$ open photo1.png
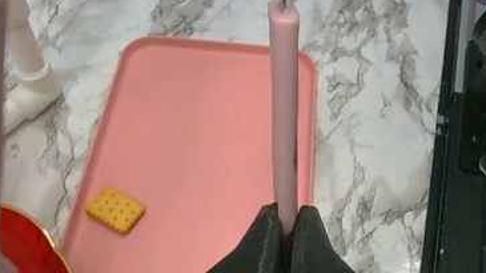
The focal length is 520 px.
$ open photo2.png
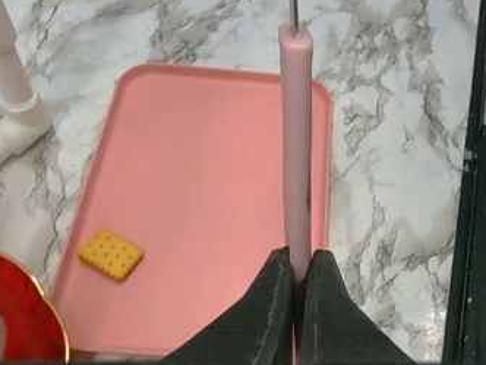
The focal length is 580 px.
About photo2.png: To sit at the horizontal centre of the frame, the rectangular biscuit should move right.
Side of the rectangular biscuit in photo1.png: left.
